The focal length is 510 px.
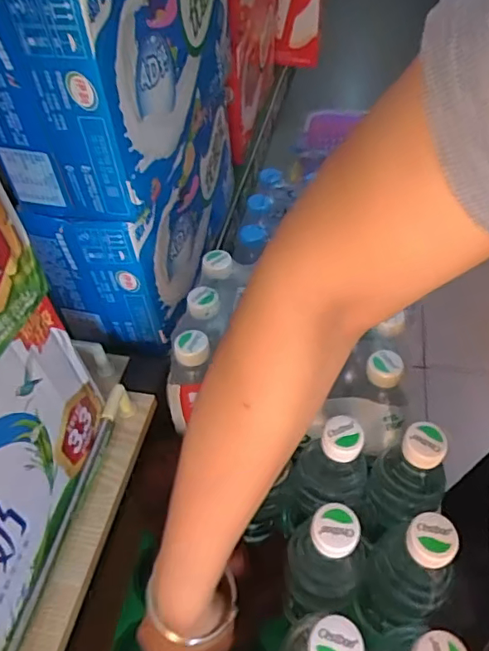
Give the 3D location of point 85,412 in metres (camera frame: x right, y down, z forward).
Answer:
(-0.132, 0.072, 0.446)

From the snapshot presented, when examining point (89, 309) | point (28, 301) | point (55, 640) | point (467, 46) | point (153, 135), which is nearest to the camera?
point (467, 46)

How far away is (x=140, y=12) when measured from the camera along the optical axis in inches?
15.82

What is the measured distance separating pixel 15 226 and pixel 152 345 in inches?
12.15

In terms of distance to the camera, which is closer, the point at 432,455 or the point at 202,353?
the point at 432,455

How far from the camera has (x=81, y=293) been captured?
543mm

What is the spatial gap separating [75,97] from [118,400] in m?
0.27

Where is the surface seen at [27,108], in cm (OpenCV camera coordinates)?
(-16.5, -16.8, 39.6)

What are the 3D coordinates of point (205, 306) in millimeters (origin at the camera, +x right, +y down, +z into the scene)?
(-38, -21, 527)

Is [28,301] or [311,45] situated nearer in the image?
[28,301]

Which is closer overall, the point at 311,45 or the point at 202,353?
the point at 202,353

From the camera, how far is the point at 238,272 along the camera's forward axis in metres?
0.57

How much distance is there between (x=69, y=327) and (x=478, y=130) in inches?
20.75

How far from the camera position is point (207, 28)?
55.9 cm

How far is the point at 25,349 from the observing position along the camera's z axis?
35.4cm

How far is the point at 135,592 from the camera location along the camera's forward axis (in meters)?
0.51

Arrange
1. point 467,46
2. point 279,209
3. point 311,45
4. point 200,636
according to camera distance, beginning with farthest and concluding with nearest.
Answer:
1. point 311,45
2. point 279,209
3. point 200,636
4. point 467,46

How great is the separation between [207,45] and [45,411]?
1.433 ft

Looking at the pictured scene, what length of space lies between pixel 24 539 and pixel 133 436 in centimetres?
14.1

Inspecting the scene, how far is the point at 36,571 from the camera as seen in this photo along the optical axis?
0.40 m

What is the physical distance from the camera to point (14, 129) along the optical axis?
41.5 cm

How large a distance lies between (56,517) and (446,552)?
11.32 inches

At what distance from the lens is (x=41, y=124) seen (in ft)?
1.33
